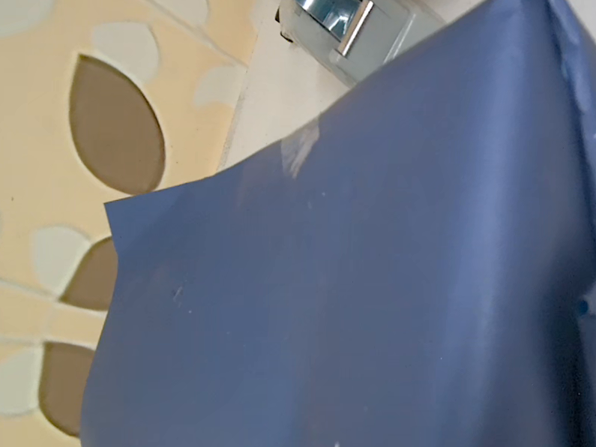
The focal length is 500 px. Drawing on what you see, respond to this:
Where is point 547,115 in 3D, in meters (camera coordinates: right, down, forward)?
(0.045, -0.019, 0.085)

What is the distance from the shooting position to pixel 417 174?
106 millimetres

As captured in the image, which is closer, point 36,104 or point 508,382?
point 508,382

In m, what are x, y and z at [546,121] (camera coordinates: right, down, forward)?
(0.045, -0.018, 0.085)

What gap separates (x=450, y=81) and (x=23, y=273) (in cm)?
47.2

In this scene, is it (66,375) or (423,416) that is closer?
(423,416)

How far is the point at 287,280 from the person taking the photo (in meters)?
0.151

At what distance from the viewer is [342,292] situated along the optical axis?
0.399 ft

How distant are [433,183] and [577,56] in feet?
0.117

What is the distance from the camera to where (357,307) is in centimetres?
11.5

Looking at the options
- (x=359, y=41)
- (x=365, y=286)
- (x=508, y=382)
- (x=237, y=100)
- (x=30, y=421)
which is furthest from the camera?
(x=237, y=100)

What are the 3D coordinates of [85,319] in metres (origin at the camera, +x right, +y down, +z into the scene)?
(-0.175, 0.083, 0.517)

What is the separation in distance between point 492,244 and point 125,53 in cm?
50.8

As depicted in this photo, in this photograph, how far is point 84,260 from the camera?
1.702 ft

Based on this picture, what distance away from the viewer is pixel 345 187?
0.448 feet

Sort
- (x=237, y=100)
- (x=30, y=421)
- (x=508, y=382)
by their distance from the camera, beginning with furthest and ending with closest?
(x=237, y=100)
(x=30, y=421)
(x=508, y=382)

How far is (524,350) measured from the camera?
79 millimetres

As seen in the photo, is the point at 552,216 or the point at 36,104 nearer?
the point at 552,216

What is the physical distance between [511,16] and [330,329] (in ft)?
0.246

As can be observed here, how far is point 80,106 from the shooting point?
1.719ft

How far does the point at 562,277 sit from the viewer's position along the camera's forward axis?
82 millimetres

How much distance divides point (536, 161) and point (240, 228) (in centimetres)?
13.1
